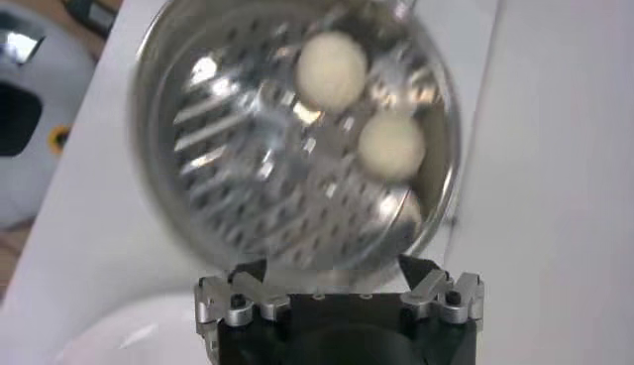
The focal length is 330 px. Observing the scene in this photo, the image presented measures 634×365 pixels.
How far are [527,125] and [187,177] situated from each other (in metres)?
0.63

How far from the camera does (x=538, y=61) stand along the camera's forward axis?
0.64 metres

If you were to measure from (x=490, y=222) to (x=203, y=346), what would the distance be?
514 mm

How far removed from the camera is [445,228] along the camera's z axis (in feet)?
1.88

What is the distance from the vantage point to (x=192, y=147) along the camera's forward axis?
1.027 feet

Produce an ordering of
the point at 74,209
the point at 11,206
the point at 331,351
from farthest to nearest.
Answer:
the point at 11,206 > the point at 74,209 > the point at 331,351

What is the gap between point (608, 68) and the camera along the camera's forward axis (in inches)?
25.92

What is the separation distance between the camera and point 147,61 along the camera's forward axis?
256 mm

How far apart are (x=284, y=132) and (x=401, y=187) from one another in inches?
5.55

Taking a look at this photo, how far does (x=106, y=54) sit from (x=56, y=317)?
1.101 ft

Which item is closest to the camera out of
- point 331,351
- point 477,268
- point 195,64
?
point 331,351

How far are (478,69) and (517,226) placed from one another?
304mm

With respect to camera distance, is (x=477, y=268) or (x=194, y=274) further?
(x=477, y=268)

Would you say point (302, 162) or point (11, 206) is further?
point (11, 206)

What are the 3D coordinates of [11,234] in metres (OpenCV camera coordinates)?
(-0.916, 0.137, 0.961)

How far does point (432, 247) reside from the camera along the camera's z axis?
0.56 metres

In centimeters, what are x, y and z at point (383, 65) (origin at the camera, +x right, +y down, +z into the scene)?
(7.0, -13.3, 35.5)

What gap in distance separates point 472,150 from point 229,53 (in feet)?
1.53

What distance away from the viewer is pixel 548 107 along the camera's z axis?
638 millimetres

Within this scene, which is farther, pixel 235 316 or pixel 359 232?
pixel 359 232

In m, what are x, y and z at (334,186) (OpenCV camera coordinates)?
(0.016, -0.002, 0.356)

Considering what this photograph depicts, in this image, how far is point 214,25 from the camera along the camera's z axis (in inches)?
11.94

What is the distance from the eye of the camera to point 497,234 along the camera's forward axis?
0.59 metres
